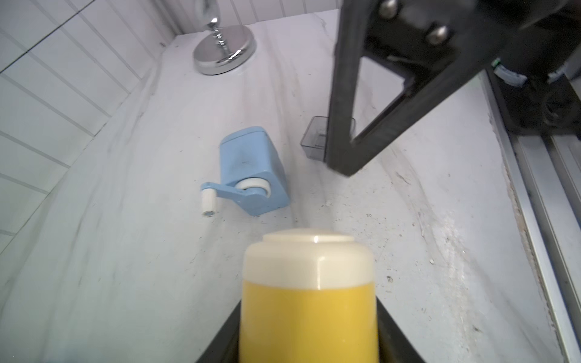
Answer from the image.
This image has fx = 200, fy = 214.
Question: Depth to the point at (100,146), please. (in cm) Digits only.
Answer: 38.2

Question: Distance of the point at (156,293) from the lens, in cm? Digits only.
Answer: 22.8

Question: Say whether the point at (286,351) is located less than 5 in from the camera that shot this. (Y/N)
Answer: Y

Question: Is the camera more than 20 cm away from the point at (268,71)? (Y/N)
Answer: Y

